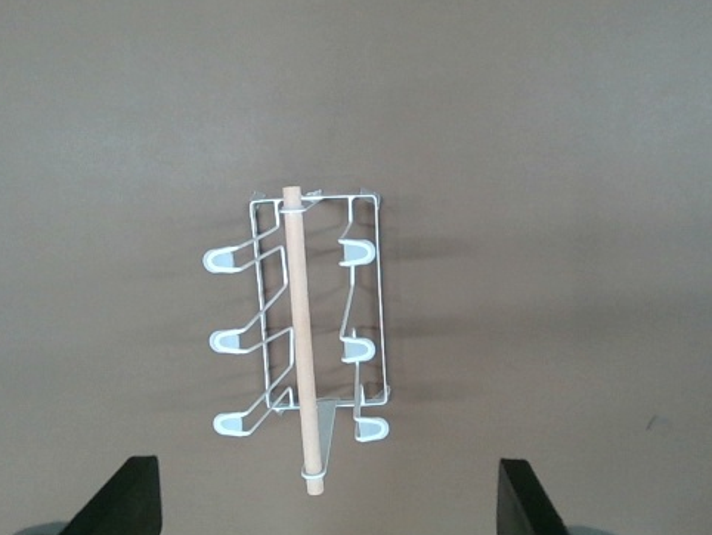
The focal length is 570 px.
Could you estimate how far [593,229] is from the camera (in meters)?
0.598

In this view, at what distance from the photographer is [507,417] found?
0.633m

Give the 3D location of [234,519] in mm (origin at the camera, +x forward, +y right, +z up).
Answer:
(663, -142, -294)

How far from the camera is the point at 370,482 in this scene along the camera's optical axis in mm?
650

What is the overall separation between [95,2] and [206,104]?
147 mm

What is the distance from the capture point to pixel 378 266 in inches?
23.95

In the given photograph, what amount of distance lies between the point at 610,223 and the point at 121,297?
53.0 centimetres

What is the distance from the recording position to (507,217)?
0.599 meters

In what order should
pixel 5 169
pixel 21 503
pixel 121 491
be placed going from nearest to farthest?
1. pixel 121 491
2. pixel 5 169
3. pixel 21 503

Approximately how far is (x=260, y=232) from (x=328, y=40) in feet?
0.679

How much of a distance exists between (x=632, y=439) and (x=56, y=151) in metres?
0.701

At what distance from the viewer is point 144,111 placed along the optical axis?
0.594 metres

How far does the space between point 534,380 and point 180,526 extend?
44.2 centimetres

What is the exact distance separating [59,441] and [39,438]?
0.024 m

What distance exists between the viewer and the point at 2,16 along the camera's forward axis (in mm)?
584

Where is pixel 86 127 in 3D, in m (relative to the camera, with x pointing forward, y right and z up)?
(0.599, -0.280, 0.145)

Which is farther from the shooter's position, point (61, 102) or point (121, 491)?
point (61, 102)

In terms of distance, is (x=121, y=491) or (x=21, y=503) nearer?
(x=121, y=491)

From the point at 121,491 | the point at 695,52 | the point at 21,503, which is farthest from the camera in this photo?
the point at 21,503

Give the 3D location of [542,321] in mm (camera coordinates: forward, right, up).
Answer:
(615, 202, -58)

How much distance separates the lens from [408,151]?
0.592 metres

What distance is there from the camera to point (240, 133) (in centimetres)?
59.4
